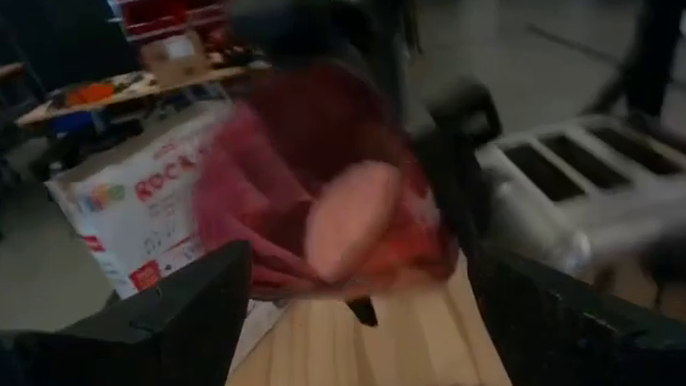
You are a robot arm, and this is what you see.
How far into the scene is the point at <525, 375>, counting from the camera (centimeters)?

That's 8.4 centimeters.

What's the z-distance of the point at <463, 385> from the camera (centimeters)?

About 45.8 centimeters from the camera.

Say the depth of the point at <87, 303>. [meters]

The depth is 2.136 meters.

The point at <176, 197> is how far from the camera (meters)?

About 0.425 meters from the camera.

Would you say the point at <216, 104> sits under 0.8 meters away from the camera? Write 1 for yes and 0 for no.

1

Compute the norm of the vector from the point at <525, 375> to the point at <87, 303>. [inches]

That's roughly 101.5 inches.

